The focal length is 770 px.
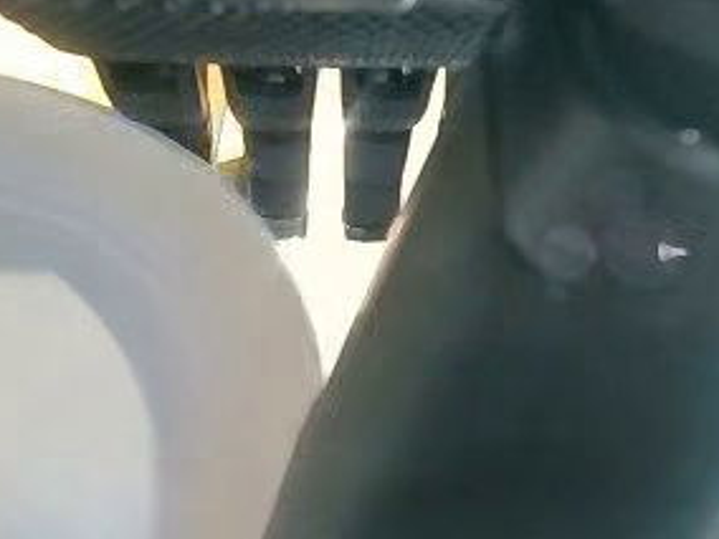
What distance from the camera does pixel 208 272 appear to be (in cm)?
14.4

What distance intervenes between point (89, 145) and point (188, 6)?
0.268ft

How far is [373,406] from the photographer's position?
6.8cm

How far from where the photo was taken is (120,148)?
0.143 m

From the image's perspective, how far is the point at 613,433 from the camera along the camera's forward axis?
6.3 centimetres

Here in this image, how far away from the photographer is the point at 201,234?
0.475ft

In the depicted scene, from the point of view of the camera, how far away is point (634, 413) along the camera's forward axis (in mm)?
62

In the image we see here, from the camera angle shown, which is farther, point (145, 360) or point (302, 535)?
point (145, 360)

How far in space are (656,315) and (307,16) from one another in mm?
39

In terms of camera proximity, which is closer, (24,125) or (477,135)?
(477,135)

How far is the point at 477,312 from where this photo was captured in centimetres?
6.1

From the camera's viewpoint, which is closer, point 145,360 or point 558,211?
point 558,211

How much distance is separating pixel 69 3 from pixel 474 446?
5.2 cm

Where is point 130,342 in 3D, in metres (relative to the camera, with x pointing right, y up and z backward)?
(-0.043, -0.014, -0.144)

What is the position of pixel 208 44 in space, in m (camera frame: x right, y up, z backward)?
(-0.015, 0.022, -0.078)

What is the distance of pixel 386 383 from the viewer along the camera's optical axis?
6.7 cm

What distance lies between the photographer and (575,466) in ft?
0.213

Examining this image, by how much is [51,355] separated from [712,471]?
11.8cm

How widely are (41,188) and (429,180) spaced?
4.03 inches

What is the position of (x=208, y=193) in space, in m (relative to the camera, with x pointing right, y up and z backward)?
(-0.028, 0.014, -0.145)
